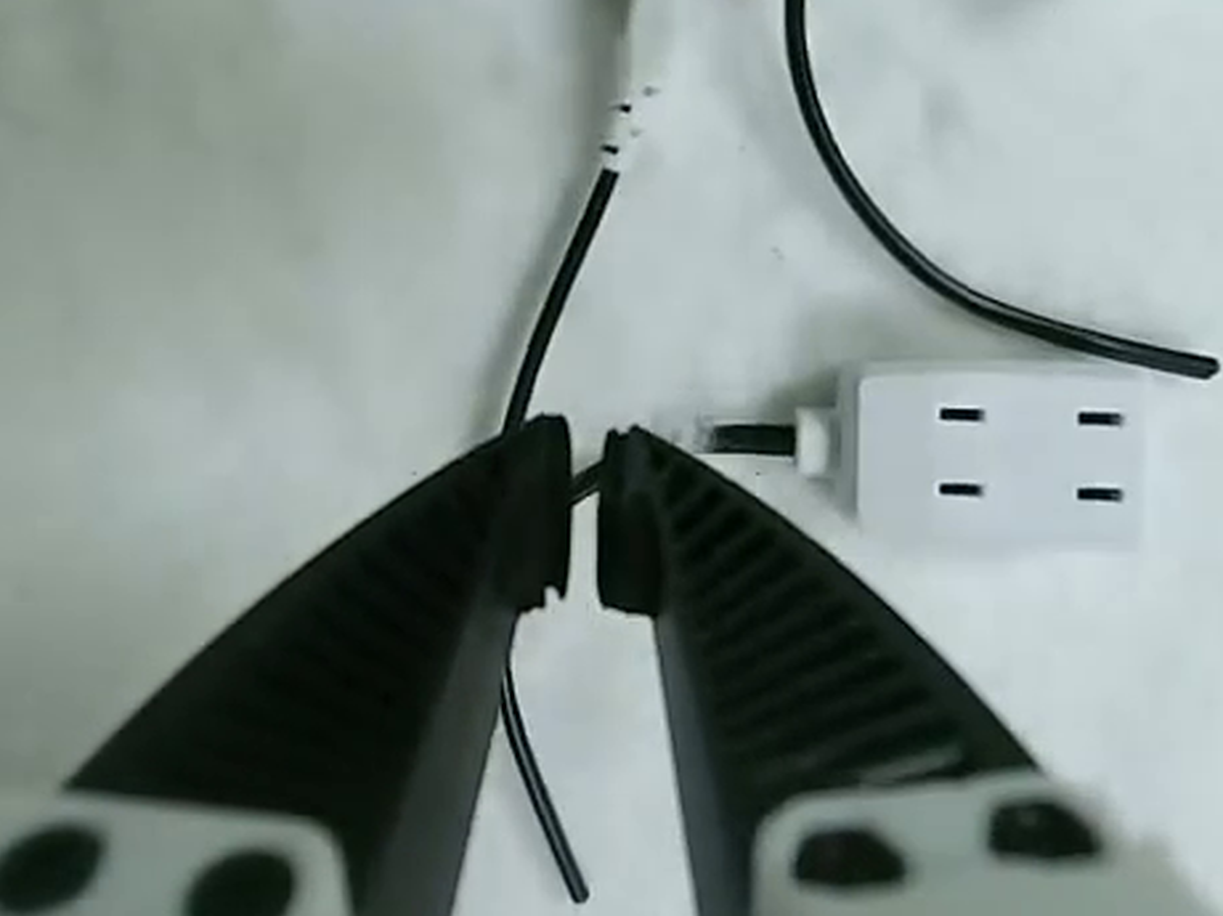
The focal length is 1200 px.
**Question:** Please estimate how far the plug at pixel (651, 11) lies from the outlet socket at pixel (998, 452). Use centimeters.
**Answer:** 8.9 centimeters

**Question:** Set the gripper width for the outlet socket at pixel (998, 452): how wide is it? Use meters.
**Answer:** 0.031 meters

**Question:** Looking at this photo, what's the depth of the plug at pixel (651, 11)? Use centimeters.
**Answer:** 19.2 centimeters

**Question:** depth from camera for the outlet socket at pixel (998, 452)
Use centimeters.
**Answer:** 19.1 centimeters

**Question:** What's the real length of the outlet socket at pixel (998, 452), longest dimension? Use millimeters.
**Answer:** 54 millimeters

